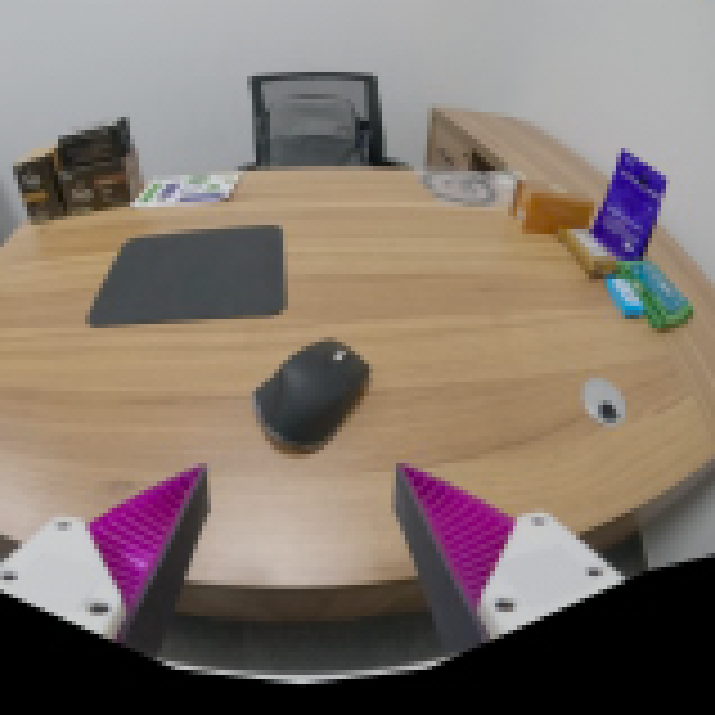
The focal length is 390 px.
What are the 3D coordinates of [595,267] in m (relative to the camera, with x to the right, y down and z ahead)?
(0.392, -0.133, 0.538)

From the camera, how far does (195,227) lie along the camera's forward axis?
567 mm

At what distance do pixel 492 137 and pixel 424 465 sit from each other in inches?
44.90

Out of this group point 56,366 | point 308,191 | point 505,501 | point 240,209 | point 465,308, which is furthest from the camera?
point 308,191

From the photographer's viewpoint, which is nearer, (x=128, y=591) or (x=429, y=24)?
(x=128, y=591)

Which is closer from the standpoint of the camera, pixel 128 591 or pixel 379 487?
pixel 128 591

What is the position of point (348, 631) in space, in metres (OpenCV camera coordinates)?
(0.006, 0.682, 0.798)

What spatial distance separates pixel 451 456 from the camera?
0.338 m

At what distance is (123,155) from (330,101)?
68.1 cm

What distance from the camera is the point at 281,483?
30.8cm

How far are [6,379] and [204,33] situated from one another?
5.726ft

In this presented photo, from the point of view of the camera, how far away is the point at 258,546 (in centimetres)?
26.9

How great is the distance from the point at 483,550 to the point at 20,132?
249.8 centimetres

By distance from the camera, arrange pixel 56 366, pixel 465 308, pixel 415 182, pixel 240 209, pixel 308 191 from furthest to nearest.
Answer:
1. pixel 415 182
2. pixel 308 191
3. pixel 240 209
4. pixel 465 308
5. pixel 56 366

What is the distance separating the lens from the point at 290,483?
30.9 centimetres

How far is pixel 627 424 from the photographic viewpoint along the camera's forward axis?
0.367 metres

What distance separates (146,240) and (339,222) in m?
0.310

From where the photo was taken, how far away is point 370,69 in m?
1.477

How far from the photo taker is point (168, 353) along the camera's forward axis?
0.388m

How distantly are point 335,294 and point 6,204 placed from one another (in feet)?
8.024

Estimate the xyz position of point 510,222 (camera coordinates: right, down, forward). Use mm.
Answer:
(285, -236, 648)

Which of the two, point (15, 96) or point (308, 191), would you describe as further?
point (15, 96)

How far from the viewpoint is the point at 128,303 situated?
0.432 meters
